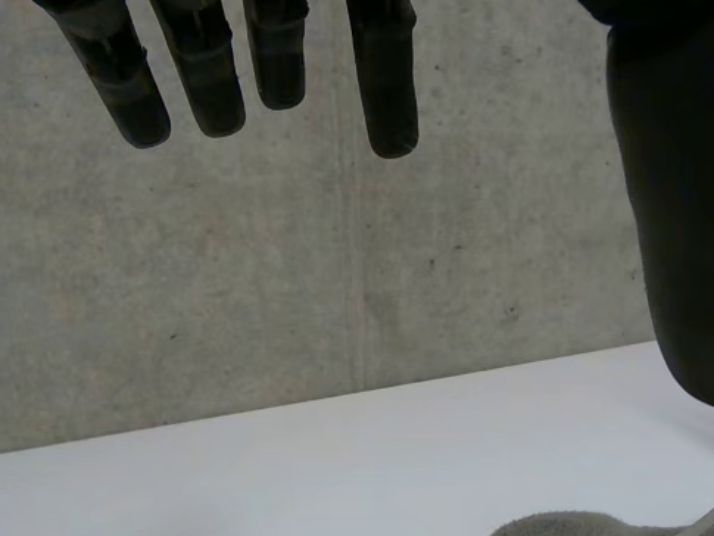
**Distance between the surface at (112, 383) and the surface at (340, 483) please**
11.1 inches.

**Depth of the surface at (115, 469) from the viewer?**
22.2 inches.

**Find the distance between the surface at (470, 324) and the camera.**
29.1 inches.

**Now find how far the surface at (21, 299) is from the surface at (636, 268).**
30.0 inches.

